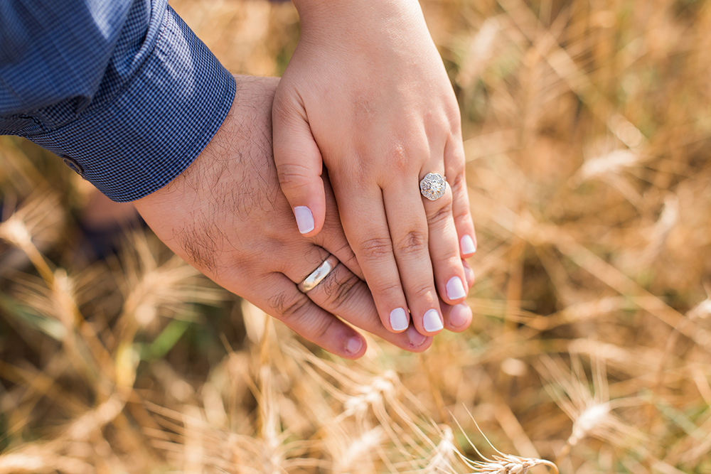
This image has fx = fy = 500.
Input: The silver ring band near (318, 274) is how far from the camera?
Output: The depth is 25.5 cm.
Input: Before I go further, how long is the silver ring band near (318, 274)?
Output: Around 2.5 cm long.
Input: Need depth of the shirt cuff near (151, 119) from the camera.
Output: 21.8 cm from the camera.
